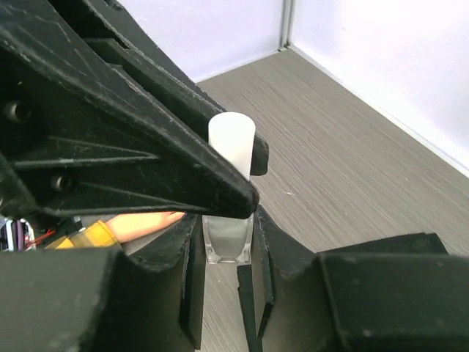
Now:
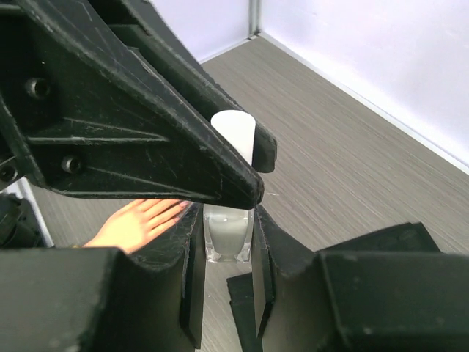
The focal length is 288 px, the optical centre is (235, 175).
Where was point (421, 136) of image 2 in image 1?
[442, 151]
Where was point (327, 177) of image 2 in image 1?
[343, 183]
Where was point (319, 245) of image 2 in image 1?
[330, 245]
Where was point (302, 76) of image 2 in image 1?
[327, 87]
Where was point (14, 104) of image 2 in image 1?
moved
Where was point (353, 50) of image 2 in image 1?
[379, 65]
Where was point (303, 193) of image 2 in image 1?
[319, 195]
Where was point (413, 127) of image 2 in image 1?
[435, 143]
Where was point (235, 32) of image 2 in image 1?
[265, 44]
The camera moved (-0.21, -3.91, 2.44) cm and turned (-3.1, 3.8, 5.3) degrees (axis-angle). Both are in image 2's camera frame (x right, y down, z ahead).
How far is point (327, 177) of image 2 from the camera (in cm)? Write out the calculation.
Match in image 1: (343, 183)
Lens distortion: small
Corrected for the turn = (343, 183) rotated by (3.1, -3.8, -5.3) degrees = (321, 158)
Shift in y = 158 - 177 = -19 px
Pixels from centre = 158 - 175 = -17 px
Depth = (focal length * move down - pixels from centre * move ahead) / shift = (288 * (-3.91) - (-17) * 2.44) / (-19) = (-1126.08 - (-41.48)) / (-19) = -1084.6 / (-19) = 57.1 cm
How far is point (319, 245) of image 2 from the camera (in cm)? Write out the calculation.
Match in image 1: (330, 245)
Lens distortion: small
Corrected for the turn = (330, 245) rotated by (3.1, -3.8, -5.3) degrees = (313, 220)
Shift in y = 220 - 245 = -25 px
Pixels from centre = 220 - 175 = 45 px
Depth = (focal length * move down - pixels from centre * move ahead) / shift = (288 * (-3.91) - 45 * 2.44) / (-25) = (-1126.08 - 109.8) / (-25) = -1235.88 / (-25) = 49.4 cm
